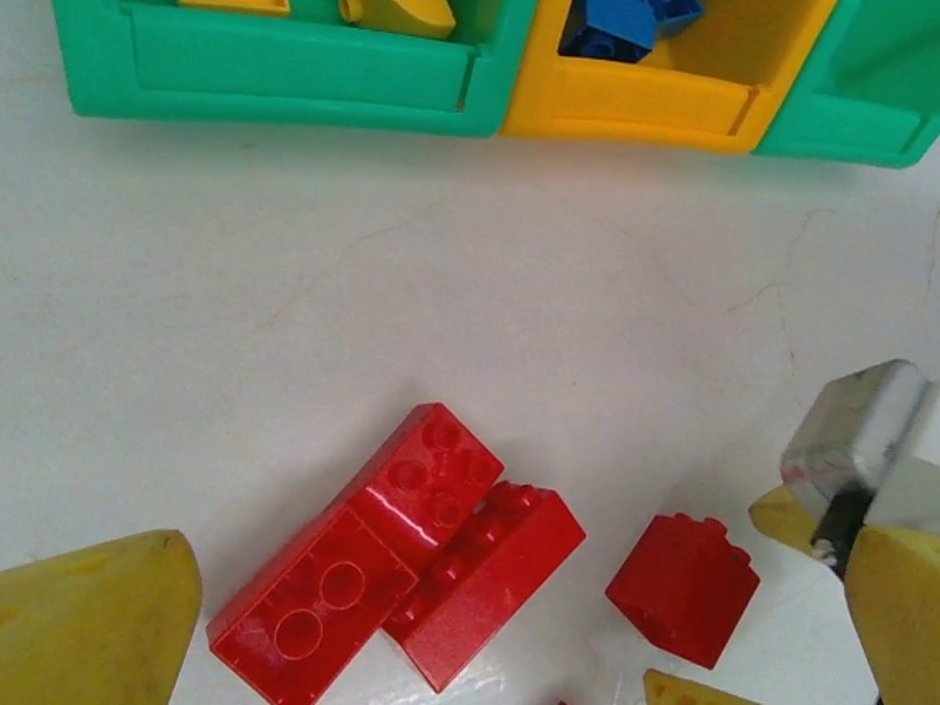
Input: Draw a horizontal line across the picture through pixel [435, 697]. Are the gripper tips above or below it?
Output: Above.
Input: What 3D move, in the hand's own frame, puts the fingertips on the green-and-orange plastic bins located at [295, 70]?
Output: Left 0.061 m, then up 0.057 m, then forward 0.120 m.
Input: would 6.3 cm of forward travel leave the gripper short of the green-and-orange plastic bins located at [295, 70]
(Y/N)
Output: Y.
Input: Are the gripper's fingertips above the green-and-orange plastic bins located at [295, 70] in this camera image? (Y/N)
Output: N.
